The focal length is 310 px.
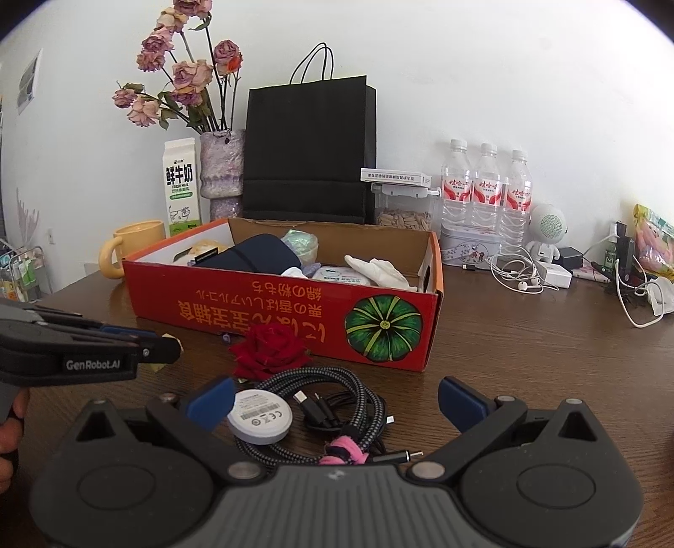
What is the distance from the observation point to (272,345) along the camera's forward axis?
22.3 centimetres

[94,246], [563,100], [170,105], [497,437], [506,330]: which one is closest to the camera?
[497,437]

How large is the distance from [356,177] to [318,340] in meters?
0.37

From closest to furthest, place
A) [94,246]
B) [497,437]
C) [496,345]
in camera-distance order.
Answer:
[497,437]
[496,345]
[94,246]

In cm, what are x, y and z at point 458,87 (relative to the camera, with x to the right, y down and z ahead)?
(24.5, -43.9, 49.0)

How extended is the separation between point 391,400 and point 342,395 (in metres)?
0.04

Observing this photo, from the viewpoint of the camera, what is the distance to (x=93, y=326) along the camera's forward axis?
0.17 meters

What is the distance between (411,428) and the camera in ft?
0.63

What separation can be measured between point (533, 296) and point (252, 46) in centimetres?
80.7

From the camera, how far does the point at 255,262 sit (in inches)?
13.01

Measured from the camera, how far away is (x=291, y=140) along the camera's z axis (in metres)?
0.53

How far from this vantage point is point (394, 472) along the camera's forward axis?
0.179ft

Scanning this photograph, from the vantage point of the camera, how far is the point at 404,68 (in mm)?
502

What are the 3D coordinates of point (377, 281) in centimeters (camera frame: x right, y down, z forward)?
(4.0, -2.3, 31.8)

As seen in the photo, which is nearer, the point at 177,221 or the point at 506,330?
the point at 506,330

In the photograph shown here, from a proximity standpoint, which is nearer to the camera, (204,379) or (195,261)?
(204,379)

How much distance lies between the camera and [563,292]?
42.2 cm

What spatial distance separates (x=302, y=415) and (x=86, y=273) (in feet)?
4.67

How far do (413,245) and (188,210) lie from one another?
18.63 inches

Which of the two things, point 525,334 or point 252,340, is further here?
point 525,334

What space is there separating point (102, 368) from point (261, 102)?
587 mm

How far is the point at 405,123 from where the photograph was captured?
55.5cm

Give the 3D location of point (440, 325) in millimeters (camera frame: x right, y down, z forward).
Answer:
(109, 23, 322)
